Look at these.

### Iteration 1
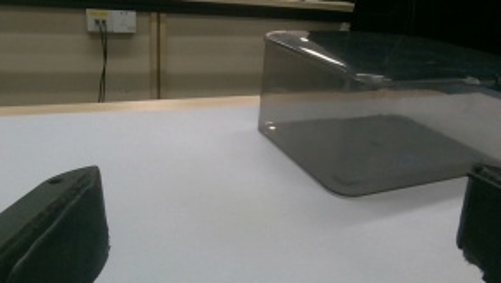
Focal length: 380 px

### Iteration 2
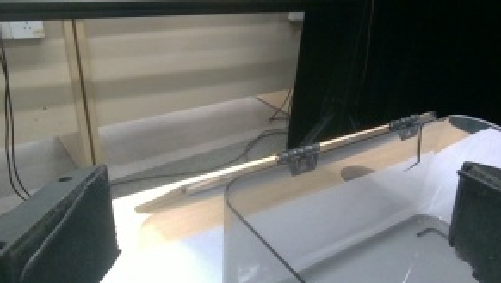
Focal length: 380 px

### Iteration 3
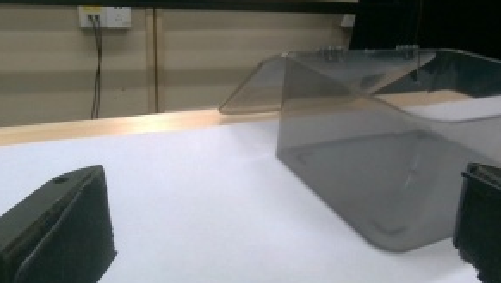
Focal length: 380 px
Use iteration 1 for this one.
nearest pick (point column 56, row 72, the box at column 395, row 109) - the box at column 395, row 109
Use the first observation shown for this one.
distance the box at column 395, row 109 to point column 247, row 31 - 1.4 m
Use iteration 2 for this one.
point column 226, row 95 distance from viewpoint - 1.7 m
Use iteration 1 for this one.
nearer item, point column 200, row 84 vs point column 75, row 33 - point column 75, row 33
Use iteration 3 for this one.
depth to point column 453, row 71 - 0.4 m
